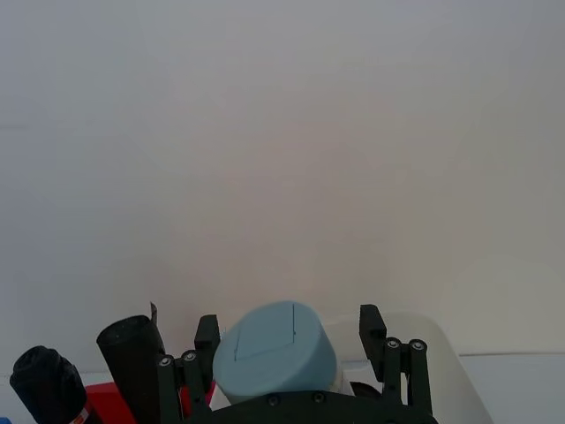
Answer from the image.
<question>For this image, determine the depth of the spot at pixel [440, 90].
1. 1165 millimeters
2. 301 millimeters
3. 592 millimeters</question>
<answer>2</answer>
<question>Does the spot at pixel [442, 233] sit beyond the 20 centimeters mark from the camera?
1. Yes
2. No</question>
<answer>1</answer>
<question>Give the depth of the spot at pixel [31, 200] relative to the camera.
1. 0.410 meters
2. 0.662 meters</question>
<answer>1</answer>
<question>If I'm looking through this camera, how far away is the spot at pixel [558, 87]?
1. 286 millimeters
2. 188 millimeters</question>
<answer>1</answer>
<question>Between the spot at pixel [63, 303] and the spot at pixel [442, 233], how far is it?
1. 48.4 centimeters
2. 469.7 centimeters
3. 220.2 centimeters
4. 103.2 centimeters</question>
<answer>1</answer>
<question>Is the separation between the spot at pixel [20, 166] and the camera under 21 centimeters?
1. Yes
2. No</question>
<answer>2</answer>
